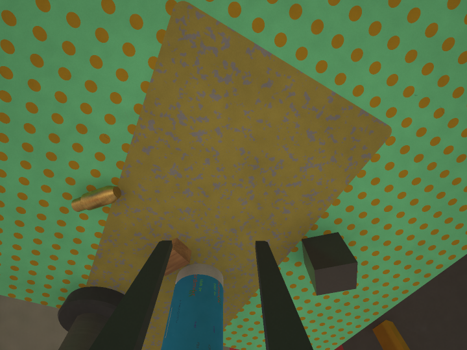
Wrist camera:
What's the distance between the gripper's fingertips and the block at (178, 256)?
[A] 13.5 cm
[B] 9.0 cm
[A]
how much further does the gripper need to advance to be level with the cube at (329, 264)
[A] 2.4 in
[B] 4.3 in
[A]
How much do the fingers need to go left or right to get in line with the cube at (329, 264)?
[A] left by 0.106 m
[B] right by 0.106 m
[B]
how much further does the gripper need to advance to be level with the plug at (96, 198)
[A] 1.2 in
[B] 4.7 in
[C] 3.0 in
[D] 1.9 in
[C]
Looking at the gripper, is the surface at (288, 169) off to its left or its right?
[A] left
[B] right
[B]
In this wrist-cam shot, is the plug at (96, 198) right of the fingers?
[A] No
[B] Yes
[A]
